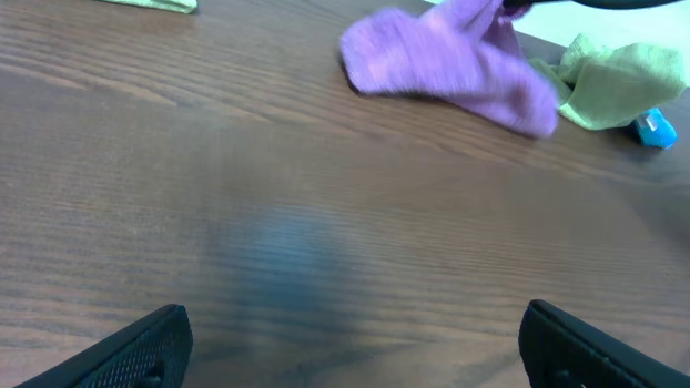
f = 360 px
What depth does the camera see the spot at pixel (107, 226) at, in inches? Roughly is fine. 8 in from the camera.
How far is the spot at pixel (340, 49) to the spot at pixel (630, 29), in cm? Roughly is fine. Looks like 62 cm.
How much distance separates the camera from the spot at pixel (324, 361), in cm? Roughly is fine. The spot at pixel (324, 361) sits about 21 cm away.
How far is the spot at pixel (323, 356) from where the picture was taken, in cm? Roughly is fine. Close to 21 cm.
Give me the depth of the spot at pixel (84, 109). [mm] It's roughly 257 mm from the lens.
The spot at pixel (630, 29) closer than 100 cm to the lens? Yes.
